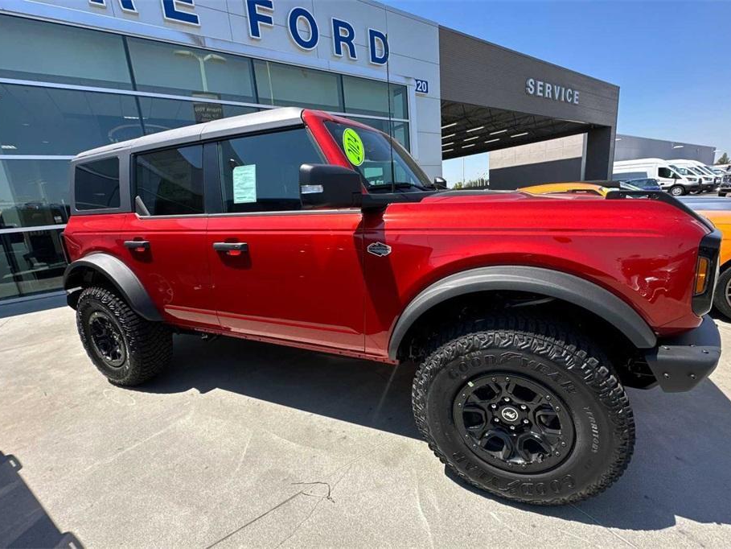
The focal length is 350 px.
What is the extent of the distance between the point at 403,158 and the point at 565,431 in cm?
207

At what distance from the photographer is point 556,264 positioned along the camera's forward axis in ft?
4.93

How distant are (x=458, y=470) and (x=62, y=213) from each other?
8531 millimetres

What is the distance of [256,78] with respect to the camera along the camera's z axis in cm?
830

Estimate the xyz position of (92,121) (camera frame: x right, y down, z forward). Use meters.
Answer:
(-5.28, -2.98, 7.00)

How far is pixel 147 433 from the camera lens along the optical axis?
2449 mm

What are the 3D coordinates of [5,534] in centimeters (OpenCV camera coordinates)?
(-175, 127, 177)

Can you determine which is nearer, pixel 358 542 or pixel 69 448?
pixel 358 542

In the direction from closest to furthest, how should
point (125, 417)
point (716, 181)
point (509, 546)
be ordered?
point (509, 546)
point (125, 417)
point (716, 181)

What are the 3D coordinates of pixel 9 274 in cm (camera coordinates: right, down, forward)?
(-668, 1, 682)

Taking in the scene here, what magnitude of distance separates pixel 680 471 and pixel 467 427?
1.18 meters

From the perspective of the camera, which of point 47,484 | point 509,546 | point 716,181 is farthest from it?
point 716,181

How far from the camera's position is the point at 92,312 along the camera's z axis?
310 cm

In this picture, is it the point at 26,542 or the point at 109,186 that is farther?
the point at 109,186

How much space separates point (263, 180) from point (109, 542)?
1982mm

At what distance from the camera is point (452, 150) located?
122ft

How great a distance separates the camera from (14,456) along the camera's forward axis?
7.71ft

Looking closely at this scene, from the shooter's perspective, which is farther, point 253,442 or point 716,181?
point 716,181

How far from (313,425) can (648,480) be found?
6.31 ft

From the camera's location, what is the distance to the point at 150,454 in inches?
88.3

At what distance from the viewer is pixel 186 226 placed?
2.44 m

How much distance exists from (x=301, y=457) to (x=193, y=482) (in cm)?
59

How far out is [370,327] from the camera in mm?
1952
